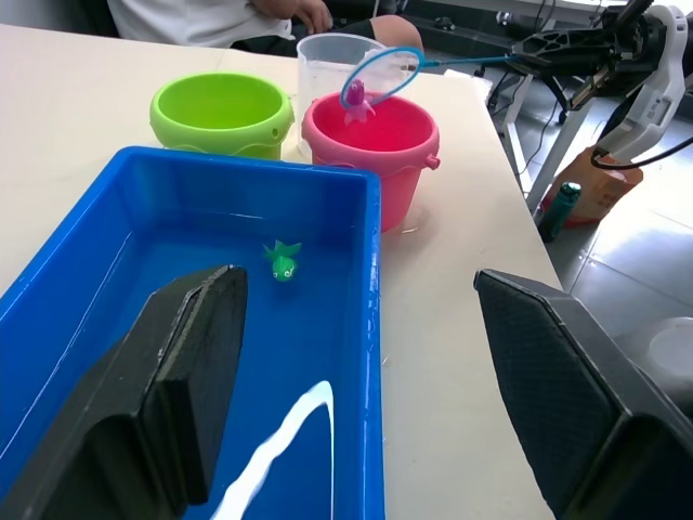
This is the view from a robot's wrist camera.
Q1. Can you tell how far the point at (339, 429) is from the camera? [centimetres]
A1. Maybe 23.3 centimetres.

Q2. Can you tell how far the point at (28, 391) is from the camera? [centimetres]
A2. Maybe 22.0 centimetres.

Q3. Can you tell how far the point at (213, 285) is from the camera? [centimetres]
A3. Maybe 7.6 centimetres.

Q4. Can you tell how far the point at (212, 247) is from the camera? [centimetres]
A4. Maybe 33.3 centimetres.

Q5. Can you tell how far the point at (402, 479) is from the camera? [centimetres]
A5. Maybe 23.3 centimetres.

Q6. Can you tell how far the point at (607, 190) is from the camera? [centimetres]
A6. Maybe 136.3 centimetres.

